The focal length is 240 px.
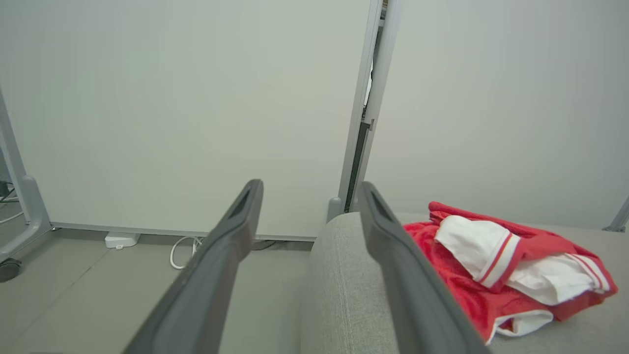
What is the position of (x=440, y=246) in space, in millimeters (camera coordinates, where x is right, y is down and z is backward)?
(161, 89, -301)

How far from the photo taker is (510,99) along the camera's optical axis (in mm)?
669

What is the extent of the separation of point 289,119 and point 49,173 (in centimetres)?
73.9

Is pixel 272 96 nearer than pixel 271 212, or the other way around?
pixel 272 96

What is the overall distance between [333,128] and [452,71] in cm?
35.2

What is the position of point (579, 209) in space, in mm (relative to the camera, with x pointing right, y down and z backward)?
(999, 125, -846)

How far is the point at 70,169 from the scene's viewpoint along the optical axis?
2.235 feet

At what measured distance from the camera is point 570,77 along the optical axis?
64.4 cm

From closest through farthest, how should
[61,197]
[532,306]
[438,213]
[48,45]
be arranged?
[532,306] → [438,213] → [48,45] → [61,197]

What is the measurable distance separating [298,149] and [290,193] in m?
0.15

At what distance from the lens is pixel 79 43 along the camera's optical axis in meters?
0.56

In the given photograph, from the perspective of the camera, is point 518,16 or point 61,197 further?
point 61,197

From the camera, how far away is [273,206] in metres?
0.77

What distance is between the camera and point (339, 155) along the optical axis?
2.356 ft

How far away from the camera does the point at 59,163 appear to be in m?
0.67

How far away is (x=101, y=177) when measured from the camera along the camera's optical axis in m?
0.70

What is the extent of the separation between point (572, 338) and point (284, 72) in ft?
2.25

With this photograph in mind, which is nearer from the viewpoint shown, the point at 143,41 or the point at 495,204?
the point at 143,41

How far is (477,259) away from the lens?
0.848 feet

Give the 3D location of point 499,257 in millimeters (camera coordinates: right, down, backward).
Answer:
(195, 85, -245)

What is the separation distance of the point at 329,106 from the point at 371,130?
0.14 m

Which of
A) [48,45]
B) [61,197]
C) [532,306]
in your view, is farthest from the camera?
[61,197]

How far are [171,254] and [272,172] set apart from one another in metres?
0.44
